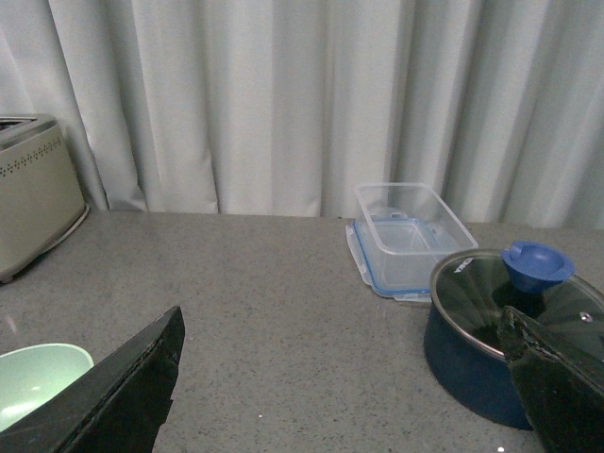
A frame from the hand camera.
Operator: How big is the gap between the gripper tips and the green bowl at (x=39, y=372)?
Robot: That's about 38.7 cm.
Operator: Advance the TCP 10 cm along its approach direction: would it remain short of the pot at (x=470, y=348)?
Robot: Yes
Operator: In the tool frame, what is the left/right and up/down move toward the pot at (x=470, y=348)?
Robot: 14.2 cm to the right and 19.0 cm down, roughly.
